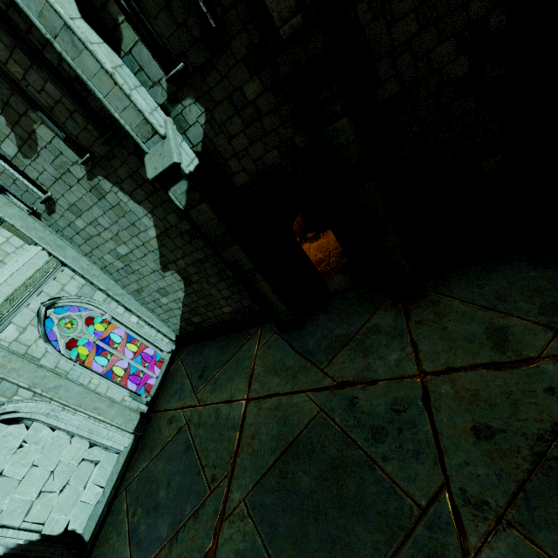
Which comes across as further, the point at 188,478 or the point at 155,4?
the point at 188,478

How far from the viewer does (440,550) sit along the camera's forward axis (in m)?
3.75

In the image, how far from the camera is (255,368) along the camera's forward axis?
25.8ft

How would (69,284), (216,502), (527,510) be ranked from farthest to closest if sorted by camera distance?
(69,284) → (216,502) → (527,510)

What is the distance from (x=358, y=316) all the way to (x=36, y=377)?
8108mm

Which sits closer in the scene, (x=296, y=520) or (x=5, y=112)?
(x=296, y=520)

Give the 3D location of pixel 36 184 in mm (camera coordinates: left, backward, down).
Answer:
(6221, -7148, -2424)

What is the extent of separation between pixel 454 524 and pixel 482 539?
0.31m

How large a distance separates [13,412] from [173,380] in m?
4.03

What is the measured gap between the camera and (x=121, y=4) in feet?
14.8

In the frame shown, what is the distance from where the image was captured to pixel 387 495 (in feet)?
14.5

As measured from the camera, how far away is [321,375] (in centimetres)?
655

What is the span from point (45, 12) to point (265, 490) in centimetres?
904

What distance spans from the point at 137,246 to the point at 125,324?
10.2 feet

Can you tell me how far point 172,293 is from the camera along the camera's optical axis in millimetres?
9125

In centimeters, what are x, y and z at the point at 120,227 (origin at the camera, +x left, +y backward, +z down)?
(436, -768, -143)

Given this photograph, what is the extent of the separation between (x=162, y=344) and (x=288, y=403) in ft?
19.7

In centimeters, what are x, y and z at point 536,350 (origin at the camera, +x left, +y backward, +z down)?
(-426, -462, 119)

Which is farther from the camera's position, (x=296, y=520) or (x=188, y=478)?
(x=188, y=478)

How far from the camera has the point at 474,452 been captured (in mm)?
4211

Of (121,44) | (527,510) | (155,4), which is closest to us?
(527,510)

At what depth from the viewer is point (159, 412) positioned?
888 cm

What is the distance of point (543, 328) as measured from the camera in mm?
4773
